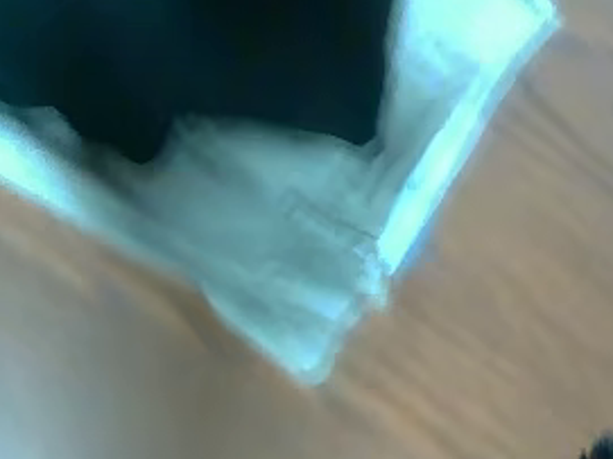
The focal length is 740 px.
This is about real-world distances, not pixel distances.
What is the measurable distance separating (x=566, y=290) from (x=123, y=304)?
0.867 ft

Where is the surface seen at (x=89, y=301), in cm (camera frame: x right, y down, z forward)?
(-10.8, 3.6, 35.4)

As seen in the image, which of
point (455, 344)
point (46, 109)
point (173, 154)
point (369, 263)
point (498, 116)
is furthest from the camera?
point (498, 116)

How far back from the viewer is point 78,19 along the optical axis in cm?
26.9

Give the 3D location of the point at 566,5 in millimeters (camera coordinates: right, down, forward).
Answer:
(166, -145, 491)

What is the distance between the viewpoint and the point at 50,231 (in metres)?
0.35

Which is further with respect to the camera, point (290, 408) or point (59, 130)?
point (290, 408)

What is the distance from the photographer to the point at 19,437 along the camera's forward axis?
333 millimetres

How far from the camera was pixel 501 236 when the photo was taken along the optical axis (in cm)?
44.6

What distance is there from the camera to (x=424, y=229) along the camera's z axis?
16.84 inches

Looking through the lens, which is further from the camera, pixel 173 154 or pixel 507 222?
pixel 507 222

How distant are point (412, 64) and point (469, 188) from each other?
9.8 centimetres

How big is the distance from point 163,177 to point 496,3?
0.20 meters

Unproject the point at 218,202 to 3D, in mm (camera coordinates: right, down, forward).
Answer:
(-40, -12, 326)

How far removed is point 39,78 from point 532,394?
32.3cm

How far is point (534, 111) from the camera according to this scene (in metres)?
0.47

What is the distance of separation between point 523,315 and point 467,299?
3.8cm

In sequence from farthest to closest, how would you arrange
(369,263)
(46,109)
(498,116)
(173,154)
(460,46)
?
(498,116) > (460,46) > (369,263) > (173,154) > (46,109)

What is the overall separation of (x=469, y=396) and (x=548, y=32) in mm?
235

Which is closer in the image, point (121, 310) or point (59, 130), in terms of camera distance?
point (59, 130)

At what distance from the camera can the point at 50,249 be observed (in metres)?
0.35

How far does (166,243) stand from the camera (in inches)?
12.46

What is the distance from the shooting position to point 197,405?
36.6cm
